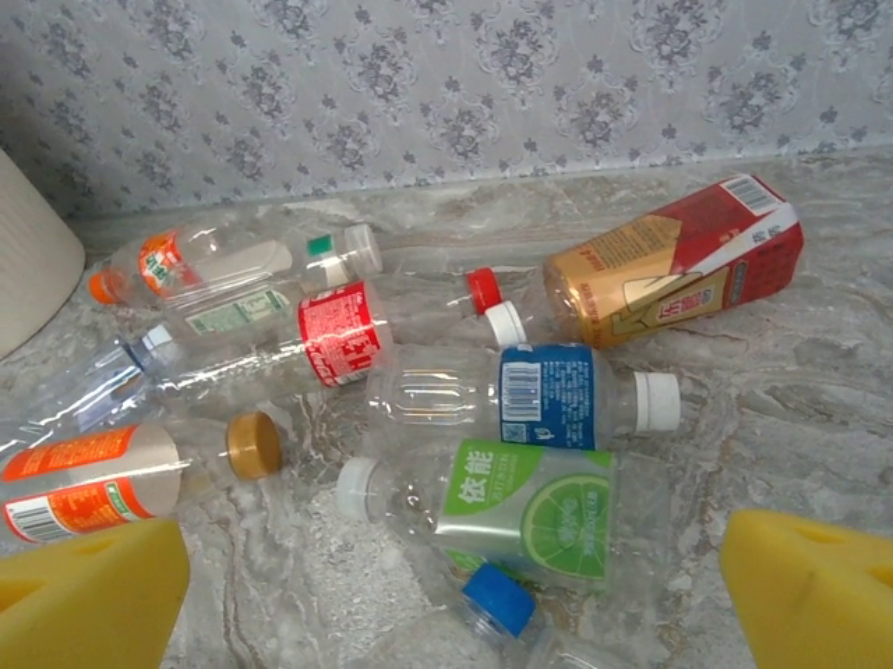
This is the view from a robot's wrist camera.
<question>Suppose someone rolled the loose gold cap at (254, 443) directly at the green-labelled bottle at (523, 509). Would it head toward the right or left of the photo?</question>
<answer>right</answer>
<question>If the gripper moved right, as seen from its wrist camera, would that carry it toward the loose gold cap at (254, 443)?</question>
<answer>no</answer>
